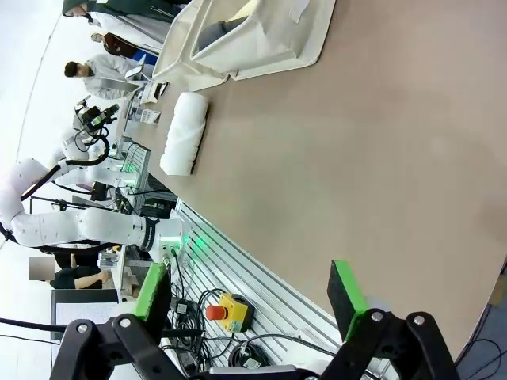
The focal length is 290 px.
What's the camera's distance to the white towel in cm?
67.6 cm.

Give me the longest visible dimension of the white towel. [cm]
20.9 cm.

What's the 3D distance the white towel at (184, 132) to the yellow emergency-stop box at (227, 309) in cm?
44.0 cm.

